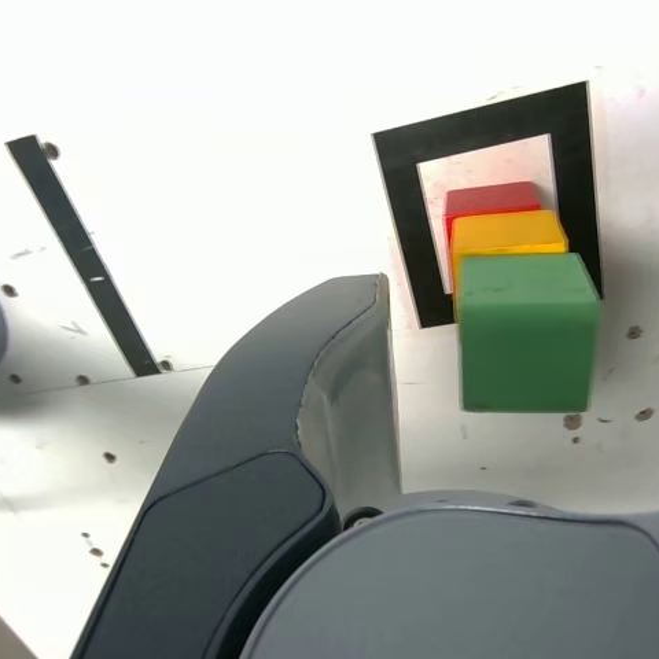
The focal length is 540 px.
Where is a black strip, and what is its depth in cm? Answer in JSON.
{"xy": [25, 150], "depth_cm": 27.9}
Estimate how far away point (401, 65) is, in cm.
23.6
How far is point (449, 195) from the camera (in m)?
0.258
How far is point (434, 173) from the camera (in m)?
0.256
